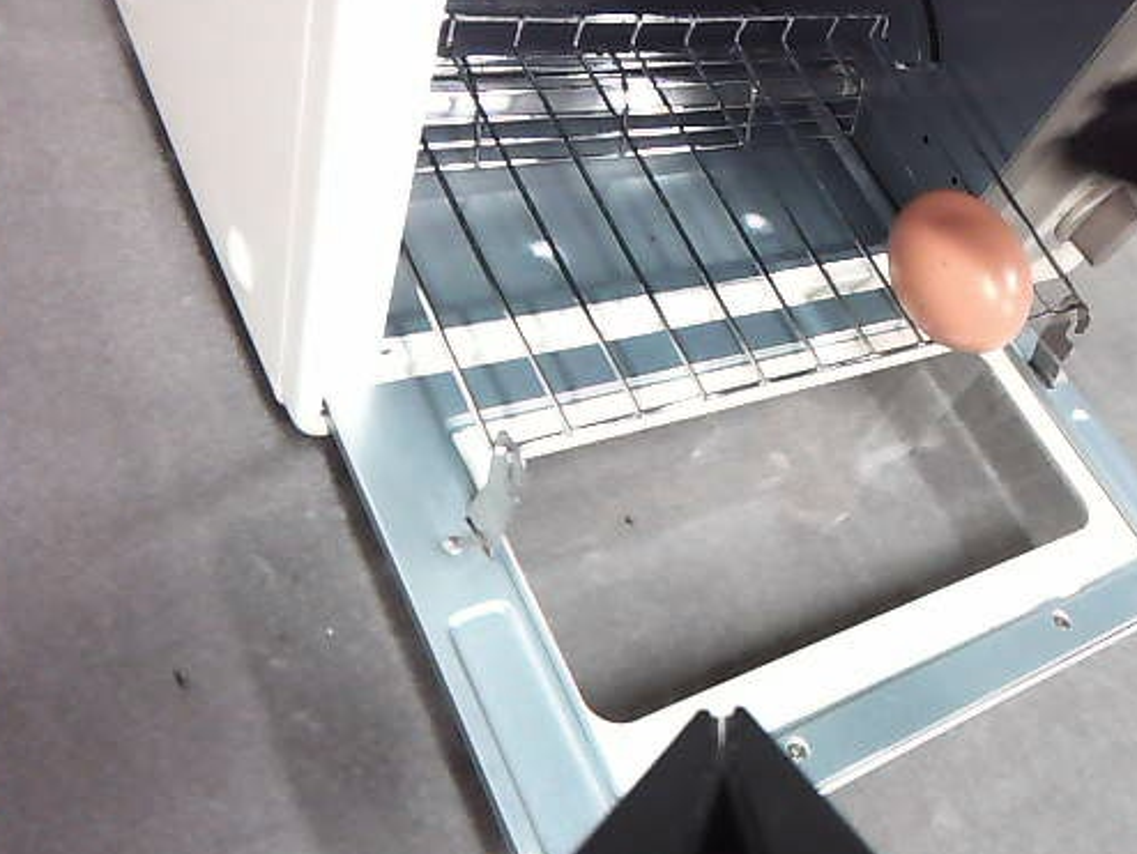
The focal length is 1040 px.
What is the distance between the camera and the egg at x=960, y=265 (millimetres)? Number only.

341

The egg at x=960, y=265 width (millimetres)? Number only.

56

